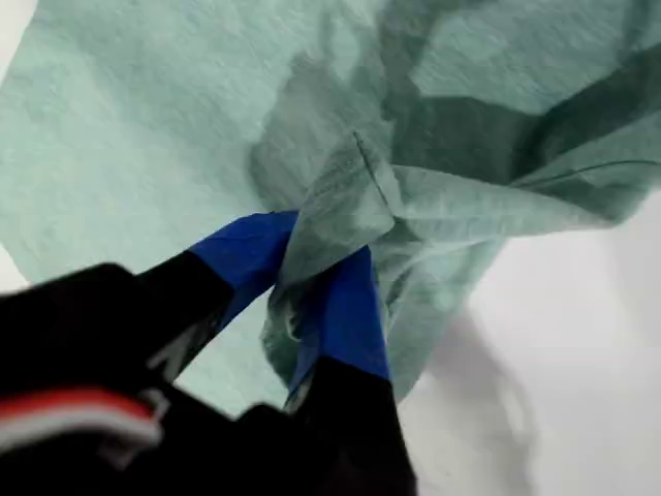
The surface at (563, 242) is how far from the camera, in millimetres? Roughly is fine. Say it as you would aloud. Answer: one hundred ninety-three millimetres
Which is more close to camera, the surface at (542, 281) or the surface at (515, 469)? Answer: the surface at (542, 281)
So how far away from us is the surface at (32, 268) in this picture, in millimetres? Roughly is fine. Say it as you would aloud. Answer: three hundred twelve millimetres
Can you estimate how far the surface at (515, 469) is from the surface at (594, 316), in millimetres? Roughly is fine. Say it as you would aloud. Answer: eighty-eight millimetres
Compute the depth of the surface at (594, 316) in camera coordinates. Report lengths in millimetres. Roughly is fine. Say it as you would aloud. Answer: one hundred ninety-nine millimetres
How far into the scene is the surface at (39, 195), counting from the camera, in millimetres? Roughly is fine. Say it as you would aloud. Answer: two hundred eighty-six millimetres
